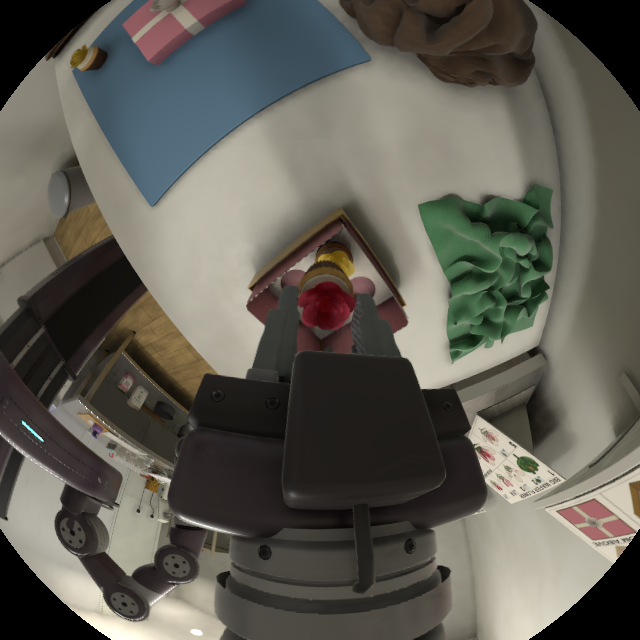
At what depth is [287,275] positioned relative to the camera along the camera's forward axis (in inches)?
11.43

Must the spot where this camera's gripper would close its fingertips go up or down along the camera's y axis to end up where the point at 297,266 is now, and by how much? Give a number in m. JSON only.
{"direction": "up", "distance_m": 0.054}

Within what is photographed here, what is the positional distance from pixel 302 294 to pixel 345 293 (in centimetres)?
2.9

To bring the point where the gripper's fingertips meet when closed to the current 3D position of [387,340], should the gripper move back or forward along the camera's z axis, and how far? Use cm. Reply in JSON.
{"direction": "back", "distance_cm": 4.5}

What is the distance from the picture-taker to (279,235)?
261 mm

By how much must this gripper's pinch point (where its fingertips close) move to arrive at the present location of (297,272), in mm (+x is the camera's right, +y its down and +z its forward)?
(-33, -51, 130)

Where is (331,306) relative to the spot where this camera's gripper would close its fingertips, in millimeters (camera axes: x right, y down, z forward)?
(3, 0, -9)

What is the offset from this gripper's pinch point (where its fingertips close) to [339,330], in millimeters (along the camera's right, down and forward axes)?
(23, 24, 162)

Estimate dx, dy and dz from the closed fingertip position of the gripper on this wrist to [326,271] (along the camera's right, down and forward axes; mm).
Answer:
(0, -25, 2)

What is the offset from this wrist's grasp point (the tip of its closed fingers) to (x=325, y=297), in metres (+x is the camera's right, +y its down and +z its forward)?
(0.000, -0.006, -0.005)

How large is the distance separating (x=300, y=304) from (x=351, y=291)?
4.0 cm

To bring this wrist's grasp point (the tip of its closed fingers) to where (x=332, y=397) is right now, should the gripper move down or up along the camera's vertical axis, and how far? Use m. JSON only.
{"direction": "down", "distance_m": 0.025}

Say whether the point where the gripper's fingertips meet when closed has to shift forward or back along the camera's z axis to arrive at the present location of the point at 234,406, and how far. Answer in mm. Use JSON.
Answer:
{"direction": "back", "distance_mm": 95}

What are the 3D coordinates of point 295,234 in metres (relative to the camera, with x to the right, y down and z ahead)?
(-0.029, -0.102, 0.261)

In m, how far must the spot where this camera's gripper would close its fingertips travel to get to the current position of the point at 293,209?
0.149

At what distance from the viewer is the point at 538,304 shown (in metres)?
0.285

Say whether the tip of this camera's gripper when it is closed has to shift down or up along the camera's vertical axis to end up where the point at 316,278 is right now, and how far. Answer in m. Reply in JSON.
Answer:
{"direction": "up", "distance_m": 0.020}

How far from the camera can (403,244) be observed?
0.870 ft

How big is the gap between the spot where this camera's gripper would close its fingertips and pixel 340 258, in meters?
0.091

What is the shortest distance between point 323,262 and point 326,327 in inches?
2.09
